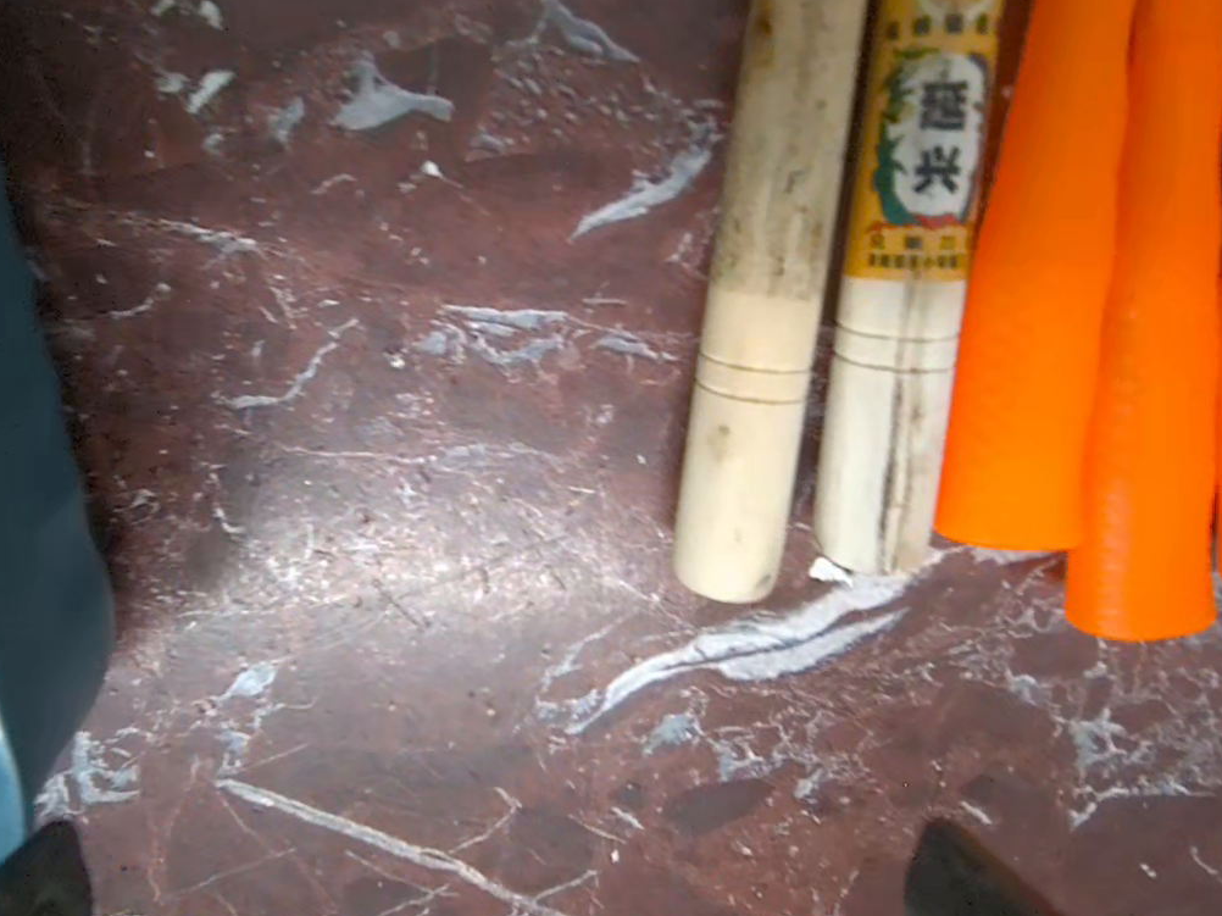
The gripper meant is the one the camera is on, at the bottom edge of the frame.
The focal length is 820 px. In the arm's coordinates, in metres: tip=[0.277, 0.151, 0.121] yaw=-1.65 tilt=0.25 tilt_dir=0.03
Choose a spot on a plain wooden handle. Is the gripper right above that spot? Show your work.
Plain wooden handle: pixel (793, 109)
Spot straight below the gripper: (512, 511)
Offset right in the picture ~ 0.053 m
Offset up in the picture ~ 0.086 m
Picture right, in the arm's axes = (cos(yaw), sin(yaw)) = (cos(-1.65), sin(-1.65)) = (-0.079, -0.997)
Picture up, in the arm's axes = (-sin(yaw), cos(yaw)) = (0.997, -0.079)
Move = offset right * picture right + offset up * picture up = 0.053 * (-0.079, -0.997) + 0.086 * (0.997, -0.079) = (0.082, -0.060) m
Target = tip + move = (0.277, 0.151) + (0.082, -0.060) = (0.359, 0.091) m
Distance to move = sqrt(0.082**2 + (-0.060)**2) = 0.102 m
Lined up (within 0.02 m)? 0.102 >= 0.02, so no
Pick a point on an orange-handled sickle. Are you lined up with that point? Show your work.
Orange-handled sickle: pixel (1044, 240)
Spot straight below the gripper: (512, 511)
Offset right in the picture ~ 0.106 m
Offset up in the picture ~ 0.063 m
Picture right, in the arm's axes = (cos(yaw), sin(yaw)) = (cos(-1.65), sin(-1.65)) = (-0.079, -0.997)
Picture up, in the arm's axes = (-sin(yaw), cos(yaw)) = (0.997, -0.079)
Move = offset right * picture right + offset up * picture up = 0.106 * (-0.079, -0.997) + 0.063 * (0.997, -0.079) = (0.054, -0.111) m
Target = tip + move = (0.277, 0.151) + (0.054, -0.111) = (0.331, 0.040) m
Distance to move = sqrt(0.054**2 + (-0.111)**2) = 0.123 m
Lined up (within 0.02 m)? 0.123 >= 0.02, so no
